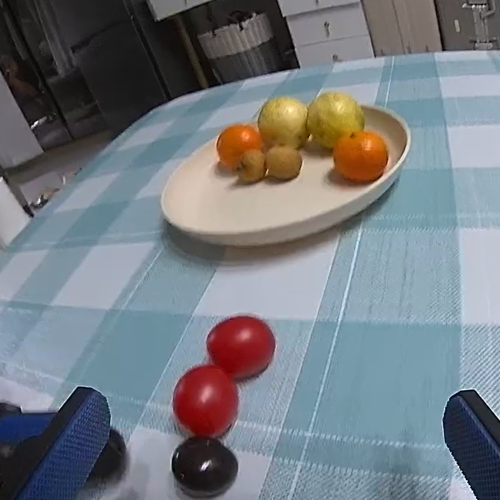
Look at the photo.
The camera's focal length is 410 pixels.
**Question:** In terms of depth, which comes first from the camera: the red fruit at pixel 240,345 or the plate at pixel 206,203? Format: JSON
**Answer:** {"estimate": "red fruit"}

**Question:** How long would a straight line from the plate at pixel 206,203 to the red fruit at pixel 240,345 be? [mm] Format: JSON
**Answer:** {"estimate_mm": 179}

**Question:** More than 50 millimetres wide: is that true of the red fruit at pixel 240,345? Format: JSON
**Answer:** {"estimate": false}

